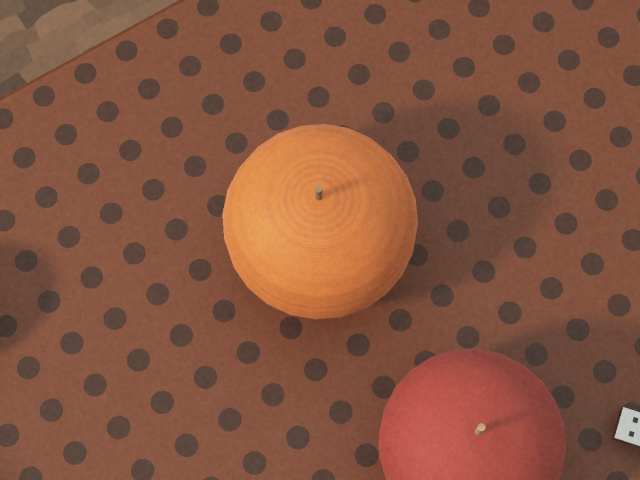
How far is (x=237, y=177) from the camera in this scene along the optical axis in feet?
1.756

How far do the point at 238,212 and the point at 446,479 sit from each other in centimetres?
11.5

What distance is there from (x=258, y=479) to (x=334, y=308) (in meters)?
0.074

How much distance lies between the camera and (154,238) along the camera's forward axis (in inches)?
22.78

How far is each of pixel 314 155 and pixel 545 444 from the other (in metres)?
0.124

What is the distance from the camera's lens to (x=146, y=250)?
0.577 m

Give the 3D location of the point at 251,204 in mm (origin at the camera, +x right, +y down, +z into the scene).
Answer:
(-23, -12, 522)

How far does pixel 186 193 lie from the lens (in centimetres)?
58.3

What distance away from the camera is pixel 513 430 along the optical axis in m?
0.501

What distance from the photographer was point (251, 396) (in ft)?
1.847

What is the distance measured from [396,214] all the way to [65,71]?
0.156 m

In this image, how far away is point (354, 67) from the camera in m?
0.594

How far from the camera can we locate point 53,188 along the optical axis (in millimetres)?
584

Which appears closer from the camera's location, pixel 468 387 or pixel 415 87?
pixel 468 387

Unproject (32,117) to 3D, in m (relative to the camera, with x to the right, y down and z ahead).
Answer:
(-0.112, -0.048, 0.591)

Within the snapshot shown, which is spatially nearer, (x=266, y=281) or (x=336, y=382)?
(x=266, y=281)

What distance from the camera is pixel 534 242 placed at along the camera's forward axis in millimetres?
576

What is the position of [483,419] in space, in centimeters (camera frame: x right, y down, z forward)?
(5.4, 5.9, 50.0)

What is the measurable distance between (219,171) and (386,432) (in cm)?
12.9

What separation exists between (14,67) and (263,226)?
0.940 meters
